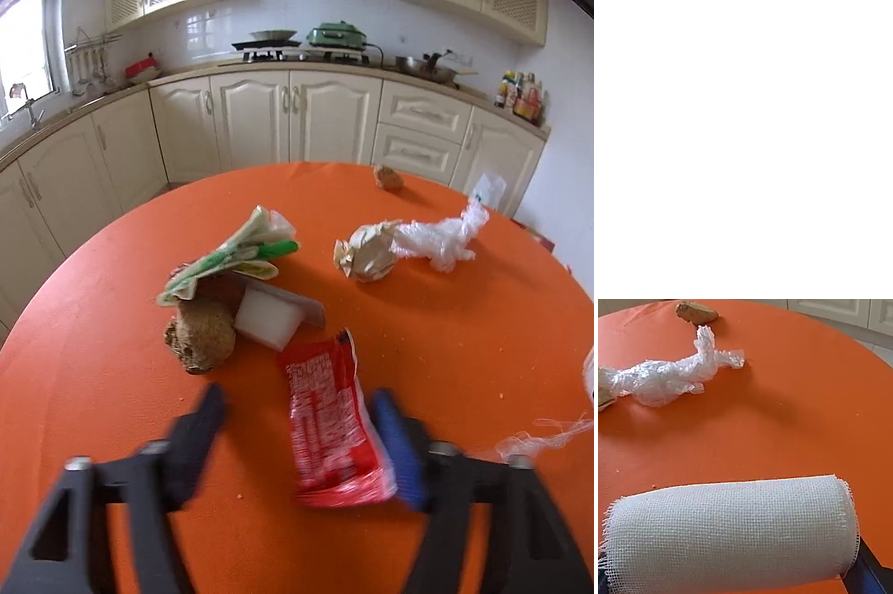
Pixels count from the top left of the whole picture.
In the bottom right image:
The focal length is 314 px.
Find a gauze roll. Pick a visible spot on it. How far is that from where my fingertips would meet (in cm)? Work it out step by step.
Where the fingertips would meet: pixel (736, 540), depth ≈ 12.9 cm
Gauze roll: pixel (731, 536), depth ≈ 9.0 cm
Ahead = object depth - fingertip depth = 9.0 - 12.9 = -3.9 cm
Right of the fingertips ≈ -0.2 cm
Down from the fingertips ≈ -1.2 cm
Straight-line distance = √(ahead² + right² + down²) = √((-3.9)² + (-0.2)² + (-1.2)²) = 4.1 cm
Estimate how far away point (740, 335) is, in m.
0.27
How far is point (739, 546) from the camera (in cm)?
8.9
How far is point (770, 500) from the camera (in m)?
0.10
